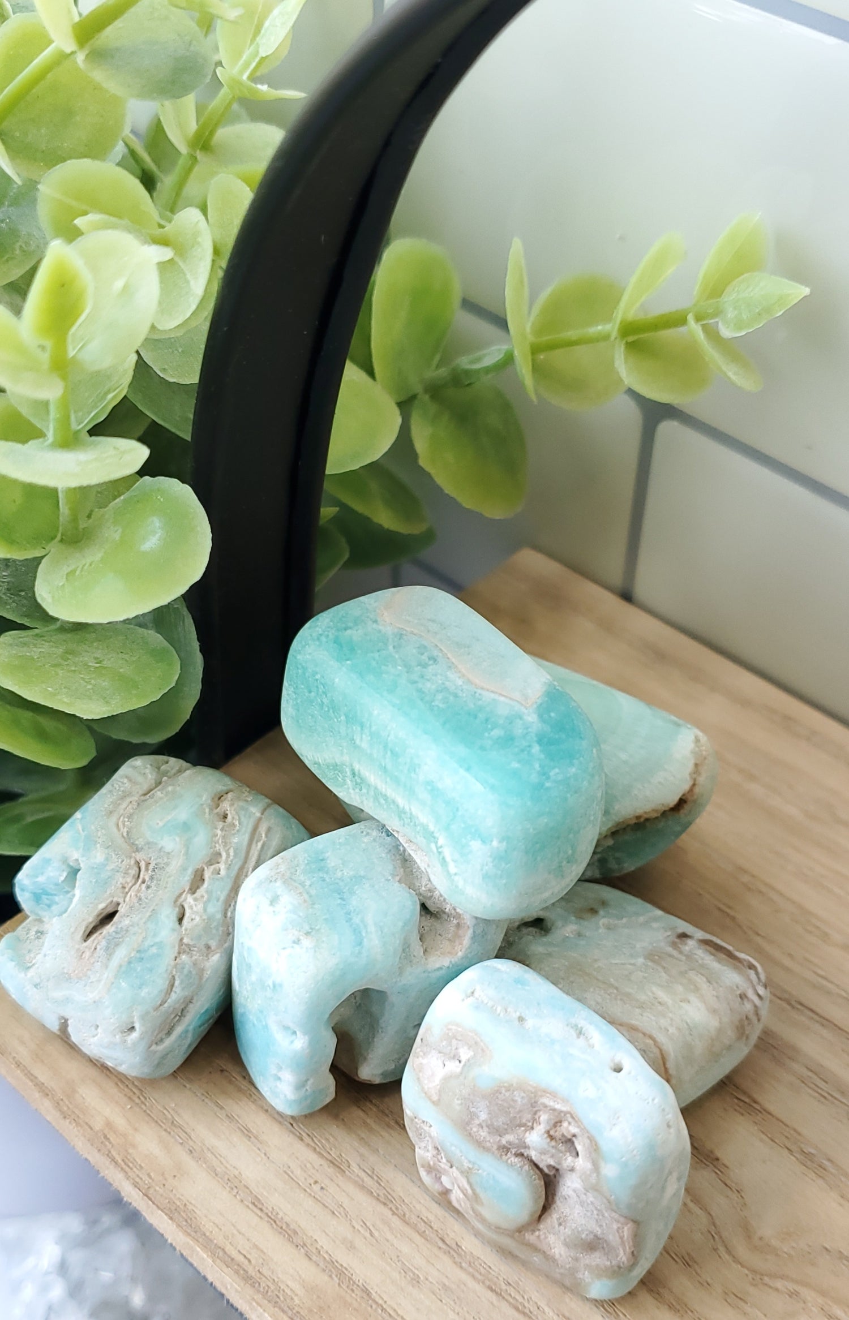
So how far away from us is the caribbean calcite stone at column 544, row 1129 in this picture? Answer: Roughly 17.2 centimeters.
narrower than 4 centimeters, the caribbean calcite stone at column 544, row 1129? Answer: Yes.
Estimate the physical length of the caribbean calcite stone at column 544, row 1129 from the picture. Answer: Roughly 3.2 centimeters.
